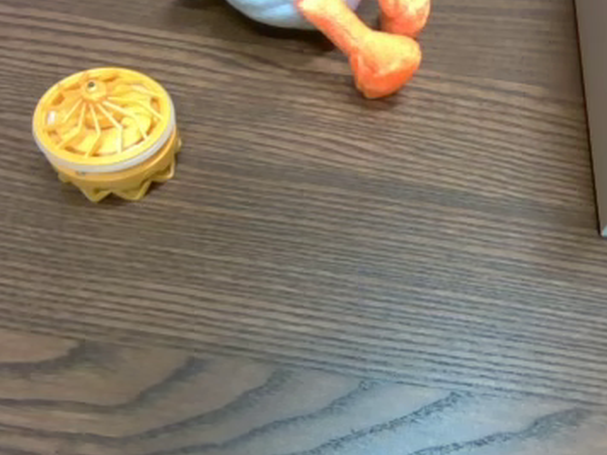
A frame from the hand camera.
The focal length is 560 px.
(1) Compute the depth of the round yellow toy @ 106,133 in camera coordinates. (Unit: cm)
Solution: Depth: 20.2 centimetres.
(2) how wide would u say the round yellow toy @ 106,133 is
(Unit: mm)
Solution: 50 millimetres, roughly.
